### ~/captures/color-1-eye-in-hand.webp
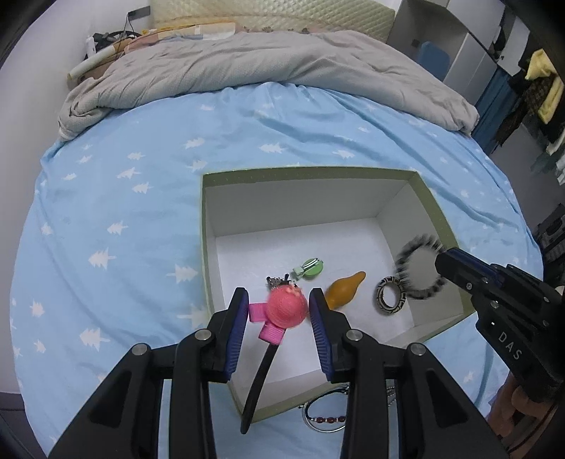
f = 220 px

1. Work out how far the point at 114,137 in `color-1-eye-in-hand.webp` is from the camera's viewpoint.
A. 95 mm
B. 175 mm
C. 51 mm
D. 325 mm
D
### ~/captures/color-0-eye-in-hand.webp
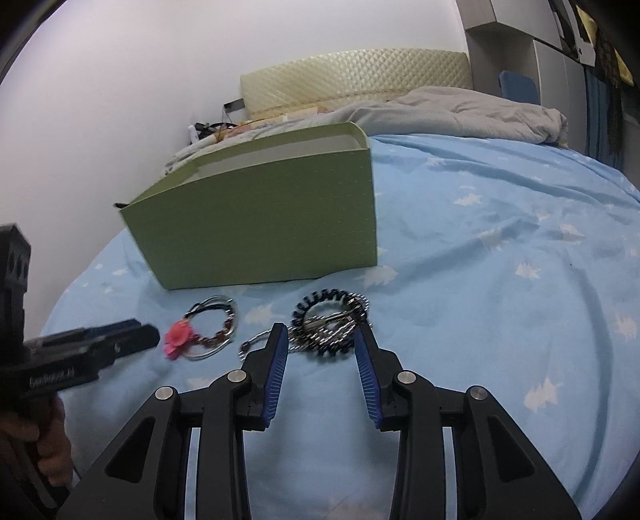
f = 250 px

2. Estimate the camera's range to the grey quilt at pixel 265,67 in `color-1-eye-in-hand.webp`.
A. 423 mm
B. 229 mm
A
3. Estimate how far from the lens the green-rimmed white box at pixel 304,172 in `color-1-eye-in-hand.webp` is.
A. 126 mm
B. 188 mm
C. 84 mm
B
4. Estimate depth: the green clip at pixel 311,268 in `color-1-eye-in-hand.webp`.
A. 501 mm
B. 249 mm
B
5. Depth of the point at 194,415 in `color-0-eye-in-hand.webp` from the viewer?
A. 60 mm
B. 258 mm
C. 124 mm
A
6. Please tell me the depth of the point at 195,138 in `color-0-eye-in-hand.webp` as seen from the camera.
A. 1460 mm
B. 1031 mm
A
